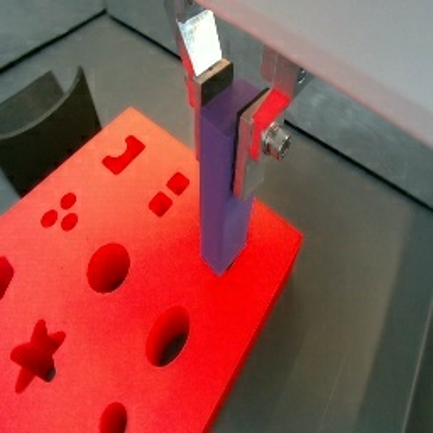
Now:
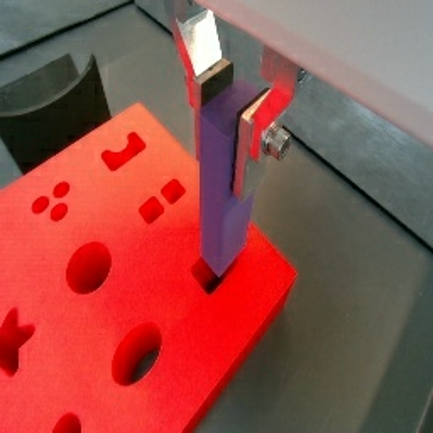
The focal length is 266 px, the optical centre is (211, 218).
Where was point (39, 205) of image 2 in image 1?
[48, 219]
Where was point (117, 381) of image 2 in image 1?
[153, 364]
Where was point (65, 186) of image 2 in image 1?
[71, 197]
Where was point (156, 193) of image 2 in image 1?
[162, 188]
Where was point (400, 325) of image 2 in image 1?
[394, 268]
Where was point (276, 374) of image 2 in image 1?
[293, 333]
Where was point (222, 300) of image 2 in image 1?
[239, 272]
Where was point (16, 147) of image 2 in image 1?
[12, 170]
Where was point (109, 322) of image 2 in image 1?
[136, 313]
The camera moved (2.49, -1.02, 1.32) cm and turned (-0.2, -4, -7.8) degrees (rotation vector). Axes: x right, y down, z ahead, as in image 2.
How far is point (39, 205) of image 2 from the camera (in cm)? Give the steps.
Match in image 1: (48, 219)
Lens distortion: small
Corrected for the turn = (48, 219) rotated by (0.2, 4, 7.8) degrees = (74, 198)
Disparity in x = 74 - 39 = 35 px
Pixels from centre = 74 - 211 = -137 px
Depth = (focal length × move right - pixels from centre × move ahead) / disparity = (266 × 2.49 - (-137) × 1.32) / 35 = (662.34 - (-180.84)) / 35 = 843.18 / 35 = 24.1 cm
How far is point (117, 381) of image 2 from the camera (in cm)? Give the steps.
Match in image 1: (153, 364)
Lens distortion: small, but non-square pixels can throw off triangulation
Depth ≈ 18.1 cm
